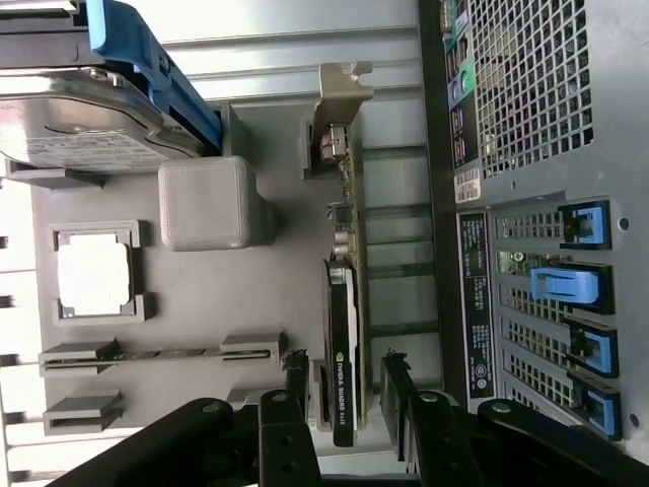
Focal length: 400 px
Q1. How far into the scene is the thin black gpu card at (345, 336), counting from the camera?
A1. 189 mm

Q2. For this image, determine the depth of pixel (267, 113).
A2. 263 mm

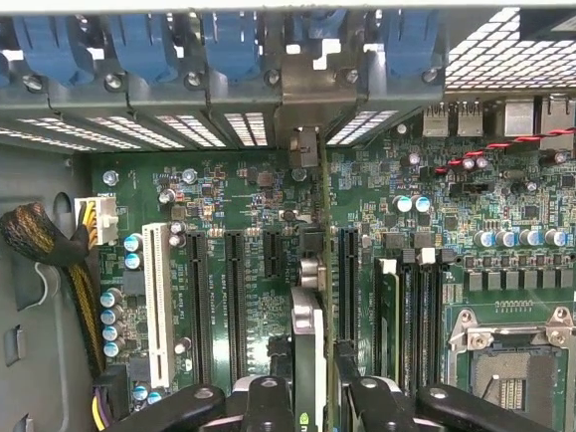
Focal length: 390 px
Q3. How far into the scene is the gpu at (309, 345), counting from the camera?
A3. 132 mm

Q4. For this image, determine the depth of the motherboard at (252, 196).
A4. 212 mm

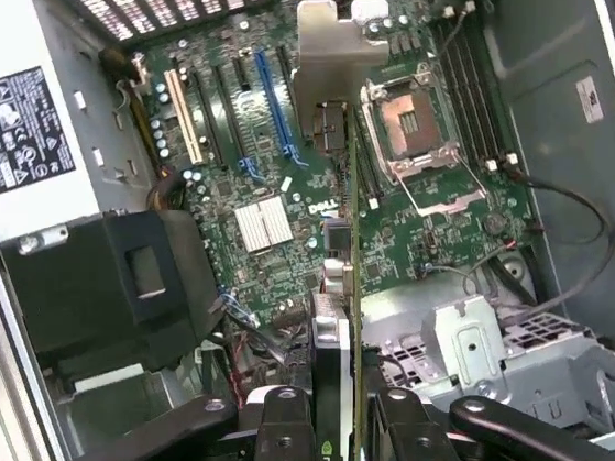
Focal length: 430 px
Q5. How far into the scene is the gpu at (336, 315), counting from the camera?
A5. 140 mm

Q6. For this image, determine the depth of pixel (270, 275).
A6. 406 mm

